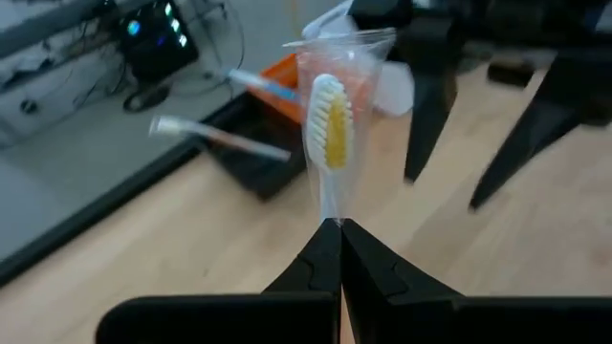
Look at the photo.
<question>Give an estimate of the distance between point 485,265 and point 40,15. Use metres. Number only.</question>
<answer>2.68</answer>
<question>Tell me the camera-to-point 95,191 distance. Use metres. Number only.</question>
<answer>1.66</answer>
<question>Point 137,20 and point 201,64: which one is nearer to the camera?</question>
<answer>point 137,20</answer>
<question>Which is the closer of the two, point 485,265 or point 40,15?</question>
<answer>point 485,265</answer>
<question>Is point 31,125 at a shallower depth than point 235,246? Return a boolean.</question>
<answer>false</answer>
